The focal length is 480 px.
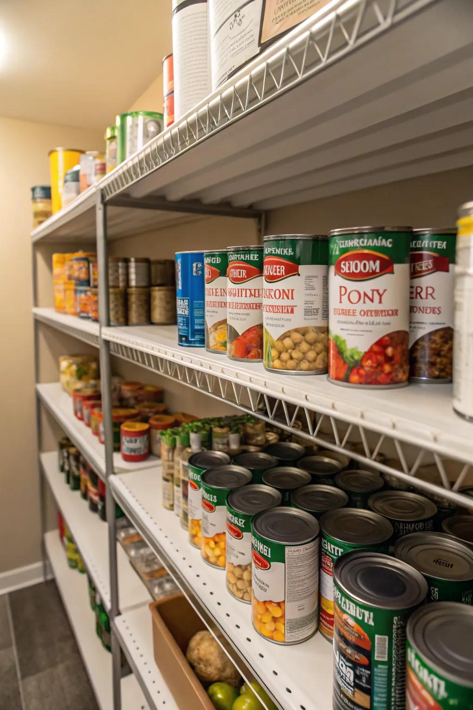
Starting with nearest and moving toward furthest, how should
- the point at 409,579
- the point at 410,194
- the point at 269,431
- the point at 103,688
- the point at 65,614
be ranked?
the point at 409,579 → the point at 410,194 → the point at 269,431 → the point at 103,688 → the point at 65,614

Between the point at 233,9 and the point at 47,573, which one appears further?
the point at 47,573

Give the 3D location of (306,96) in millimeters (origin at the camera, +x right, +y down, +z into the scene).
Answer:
(93, -339, 633)

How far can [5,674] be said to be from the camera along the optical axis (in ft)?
7.02

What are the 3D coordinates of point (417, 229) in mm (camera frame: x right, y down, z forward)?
(214, -148, 570)

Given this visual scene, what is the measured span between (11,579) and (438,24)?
10.5 feet

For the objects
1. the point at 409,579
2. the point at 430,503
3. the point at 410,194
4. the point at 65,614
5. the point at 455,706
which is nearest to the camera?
the point at 455,706

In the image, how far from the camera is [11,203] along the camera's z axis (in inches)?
104

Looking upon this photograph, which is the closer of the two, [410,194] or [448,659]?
[448,659]

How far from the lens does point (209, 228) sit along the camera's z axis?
5.55 ft

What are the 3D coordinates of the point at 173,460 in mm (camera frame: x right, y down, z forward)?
(-164, 274, 1248)

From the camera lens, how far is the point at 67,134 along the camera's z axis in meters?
2.72

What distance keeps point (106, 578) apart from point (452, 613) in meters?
1.47

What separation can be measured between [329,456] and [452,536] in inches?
15.2

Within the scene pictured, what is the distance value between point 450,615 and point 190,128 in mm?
764

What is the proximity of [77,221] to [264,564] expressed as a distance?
1709 mm

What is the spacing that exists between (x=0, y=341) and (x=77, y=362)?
50 cm

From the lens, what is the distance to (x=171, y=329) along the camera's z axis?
139 centimetres

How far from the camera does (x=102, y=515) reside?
213 centimetres

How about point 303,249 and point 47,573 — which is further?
point 47,573

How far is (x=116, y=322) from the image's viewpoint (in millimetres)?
1479

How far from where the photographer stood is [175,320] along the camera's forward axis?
1501 millimetres

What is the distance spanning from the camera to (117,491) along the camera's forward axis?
4.74 ft
